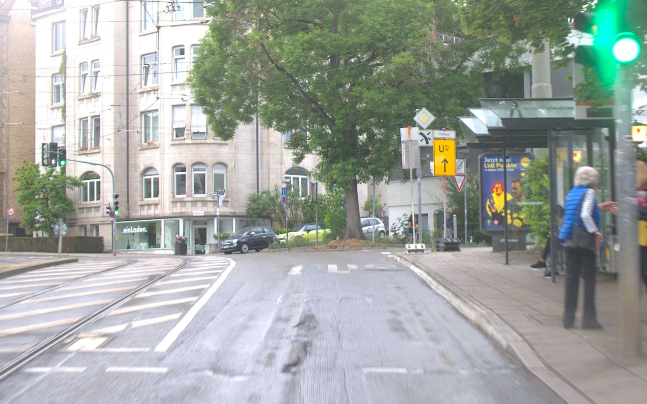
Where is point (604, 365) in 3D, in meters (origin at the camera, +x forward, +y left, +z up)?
(9.76, -2.39, -1.41)

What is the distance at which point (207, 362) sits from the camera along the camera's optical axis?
35.1ft

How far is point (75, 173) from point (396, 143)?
3416 cm

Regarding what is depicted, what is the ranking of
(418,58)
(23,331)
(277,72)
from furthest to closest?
(277,72) → (418,58) → (23,331)

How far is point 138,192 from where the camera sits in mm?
75725

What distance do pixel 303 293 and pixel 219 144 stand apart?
180 ft

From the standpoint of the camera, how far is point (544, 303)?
14451 mm

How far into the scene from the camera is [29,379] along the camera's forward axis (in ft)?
32.8

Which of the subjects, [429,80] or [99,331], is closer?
[99,331]

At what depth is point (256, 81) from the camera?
53.3 m

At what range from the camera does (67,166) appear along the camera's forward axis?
78387mm

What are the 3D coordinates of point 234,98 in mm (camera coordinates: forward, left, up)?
(58474, 4410, 5020)

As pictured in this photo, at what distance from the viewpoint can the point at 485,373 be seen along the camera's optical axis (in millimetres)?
9811

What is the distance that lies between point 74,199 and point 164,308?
62.7 meters

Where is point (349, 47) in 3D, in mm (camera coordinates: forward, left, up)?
(46639, -1128, 6047)

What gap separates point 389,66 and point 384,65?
470 millimetres

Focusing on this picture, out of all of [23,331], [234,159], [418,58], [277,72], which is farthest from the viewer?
[234,159]

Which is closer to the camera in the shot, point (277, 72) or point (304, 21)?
point (304, 21)

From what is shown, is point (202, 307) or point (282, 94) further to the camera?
point (282, 94)

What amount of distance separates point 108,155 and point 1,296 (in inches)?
1987

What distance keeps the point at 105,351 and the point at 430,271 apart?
1051 cm

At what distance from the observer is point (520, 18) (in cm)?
1633

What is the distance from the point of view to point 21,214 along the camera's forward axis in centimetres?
7523
